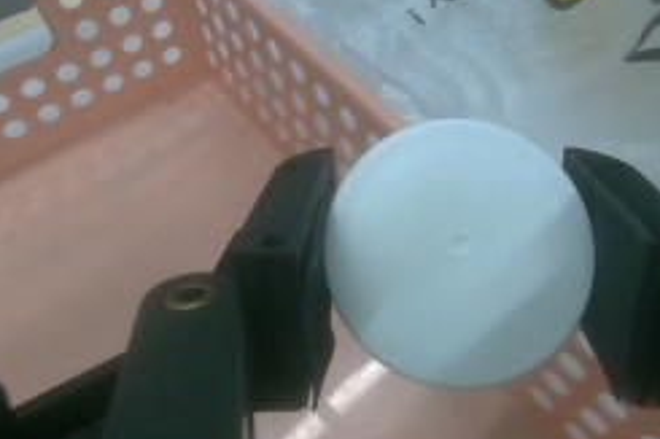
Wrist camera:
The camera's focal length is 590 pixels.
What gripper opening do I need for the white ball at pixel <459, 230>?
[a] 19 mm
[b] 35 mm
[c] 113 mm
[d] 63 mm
[b]
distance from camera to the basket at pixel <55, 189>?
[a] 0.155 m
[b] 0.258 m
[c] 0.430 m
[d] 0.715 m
[b]
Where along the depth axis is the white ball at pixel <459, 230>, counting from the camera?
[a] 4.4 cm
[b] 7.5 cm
[b]
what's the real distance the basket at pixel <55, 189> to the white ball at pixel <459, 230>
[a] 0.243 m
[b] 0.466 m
[a]
